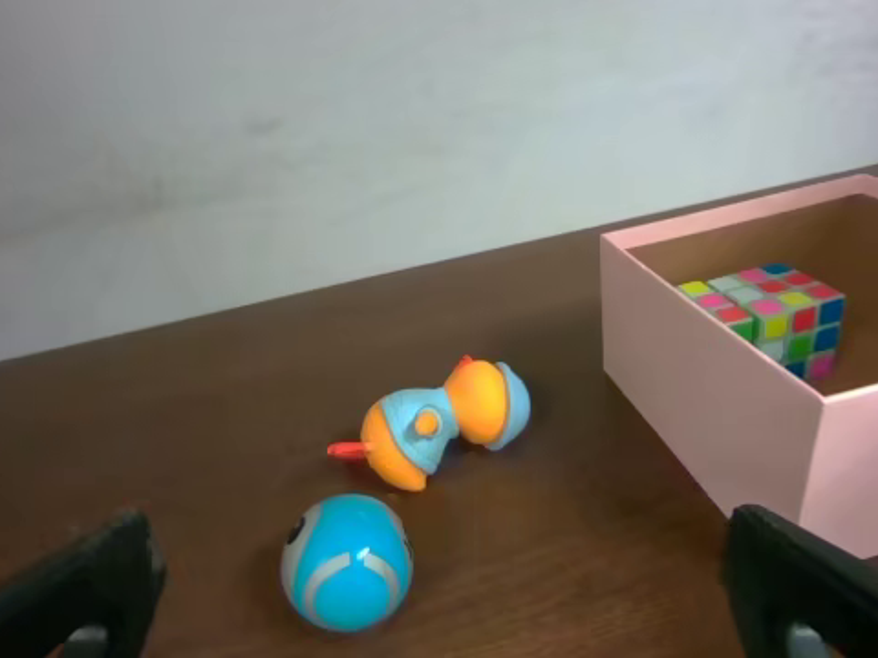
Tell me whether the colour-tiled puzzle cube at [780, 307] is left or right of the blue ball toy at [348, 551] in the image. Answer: Right
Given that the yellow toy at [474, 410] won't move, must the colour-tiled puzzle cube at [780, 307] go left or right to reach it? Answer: Left
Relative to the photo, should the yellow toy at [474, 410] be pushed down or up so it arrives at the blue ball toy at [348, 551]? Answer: Down
